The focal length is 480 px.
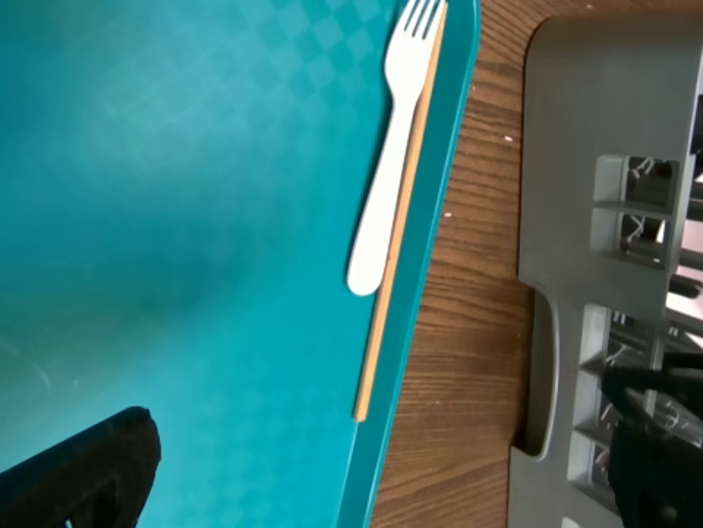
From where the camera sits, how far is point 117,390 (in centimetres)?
21.8

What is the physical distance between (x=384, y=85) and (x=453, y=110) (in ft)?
0.128

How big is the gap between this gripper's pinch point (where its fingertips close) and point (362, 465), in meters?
0.221

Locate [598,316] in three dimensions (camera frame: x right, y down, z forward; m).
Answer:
(0.159, 0.034, 0.295)

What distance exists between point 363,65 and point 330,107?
1.09 inches

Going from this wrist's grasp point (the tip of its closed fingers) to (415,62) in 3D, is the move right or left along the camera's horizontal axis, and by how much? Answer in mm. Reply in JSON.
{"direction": "right", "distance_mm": 26}

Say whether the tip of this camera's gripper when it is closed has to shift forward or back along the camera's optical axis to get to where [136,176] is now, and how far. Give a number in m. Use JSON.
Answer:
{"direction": "forward", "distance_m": 0.104}

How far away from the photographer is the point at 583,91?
261mm

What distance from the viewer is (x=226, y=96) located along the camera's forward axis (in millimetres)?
207

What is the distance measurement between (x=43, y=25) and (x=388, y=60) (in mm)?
140

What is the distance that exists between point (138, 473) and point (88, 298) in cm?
13.2

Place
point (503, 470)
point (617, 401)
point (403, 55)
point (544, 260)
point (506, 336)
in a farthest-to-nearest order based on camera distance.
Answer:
point (503, 470) > point (506, 336) > point (544, 260) > point (617, 401) > point (403, 55)

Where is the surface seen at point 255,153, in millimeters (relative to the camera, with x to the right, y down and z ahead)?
(-43, -50, 220)

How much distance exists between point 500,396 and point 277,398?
0.625ft

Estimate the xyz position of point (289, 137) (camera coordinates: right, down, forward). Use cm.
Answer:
(-2.9, -5.9, 22.5)

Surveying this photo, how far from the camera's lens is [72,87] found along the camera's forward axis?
181 mm

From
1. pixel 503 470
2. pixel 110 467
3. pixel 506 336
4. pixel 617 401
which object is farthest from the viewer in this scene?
pixel 503 470

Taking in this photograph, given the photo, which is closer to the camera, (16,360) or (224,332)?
(16,360)

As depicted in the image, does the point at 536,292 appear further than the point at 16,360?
Yes

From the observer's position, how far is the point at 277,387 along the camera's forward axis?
258 mm

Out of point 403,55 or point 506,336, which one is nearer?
point 403,55

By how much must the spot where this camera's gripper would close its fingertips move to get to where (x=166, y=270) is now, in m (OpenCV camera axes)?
(-0.087, -0.031, 0.120)

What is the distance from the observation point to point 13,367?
7.71 inches

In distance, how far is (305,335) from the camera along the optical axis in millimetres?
257

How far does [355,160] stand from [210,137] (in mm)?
72

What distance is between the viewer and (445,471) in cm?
35.6

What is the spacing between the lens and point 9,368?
0.195 metres
